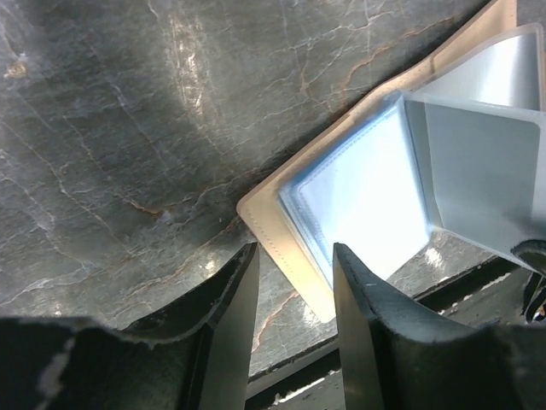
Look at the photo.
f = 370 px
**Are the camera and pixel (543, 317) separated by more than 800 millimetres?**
No

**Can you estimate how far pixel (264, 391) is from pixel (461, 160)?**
169 millimetres

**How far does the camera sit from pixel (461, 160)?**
151 millimetres

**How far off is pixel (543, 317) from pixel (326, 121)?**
444 millimetres

